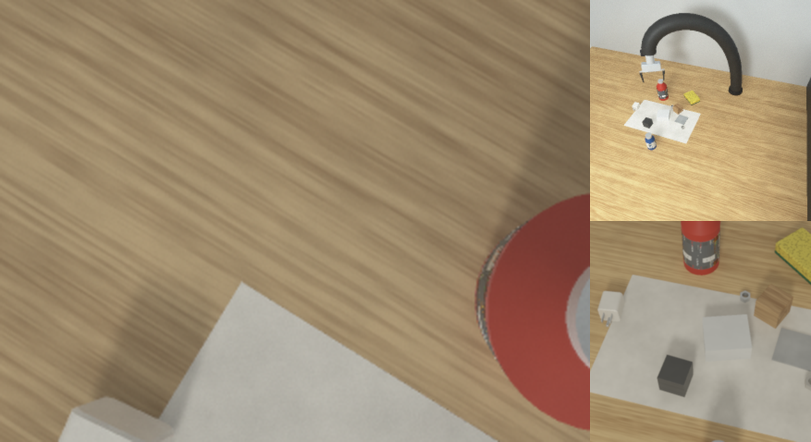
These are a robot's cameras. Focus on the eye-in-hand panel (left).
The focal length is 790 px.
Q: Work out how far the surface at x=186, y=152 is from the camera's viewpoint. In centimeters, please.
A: About 31.5 cm
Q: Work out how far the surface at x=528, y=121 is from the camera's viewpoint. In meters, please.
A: About 0.291 m
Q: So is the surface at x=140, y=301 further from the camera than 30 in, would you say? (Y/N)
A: N
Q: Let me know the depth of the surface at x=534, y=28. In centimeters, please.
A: About 29.3 cm
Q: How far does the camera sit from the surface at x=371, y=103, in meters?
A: About 0.303 m
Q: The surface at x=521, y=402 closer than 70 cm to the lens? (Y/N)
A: Y
